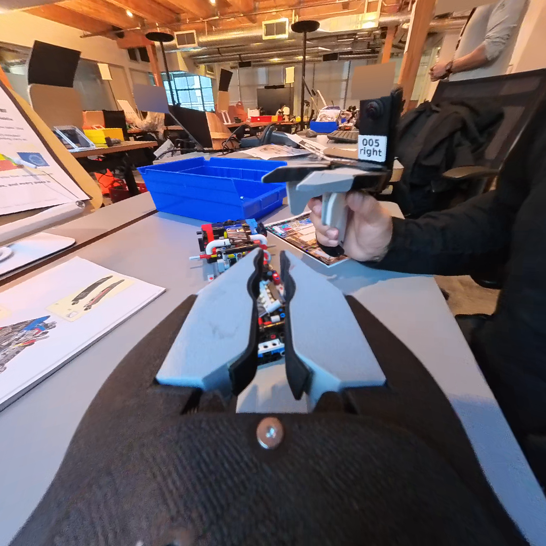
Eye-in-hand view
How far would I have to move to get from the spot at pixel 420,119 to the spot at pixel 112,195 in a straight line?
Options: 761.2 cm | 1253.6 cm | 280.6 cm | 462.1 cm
280.6 cm
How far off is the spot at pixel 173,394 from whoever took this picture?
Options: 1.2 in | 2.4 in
2.4 in
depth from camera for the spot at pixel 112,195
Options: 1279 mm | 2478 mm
2478 mm
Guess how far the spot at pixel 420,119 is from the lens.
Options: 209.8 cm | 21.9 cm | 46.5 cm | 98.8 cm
98.8 cm
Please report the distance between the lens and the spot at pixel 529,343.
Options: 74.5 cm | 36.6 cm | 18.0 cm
18.0 cm
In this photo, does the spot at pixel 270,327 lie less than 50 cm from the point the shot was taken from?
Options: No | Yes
Yes
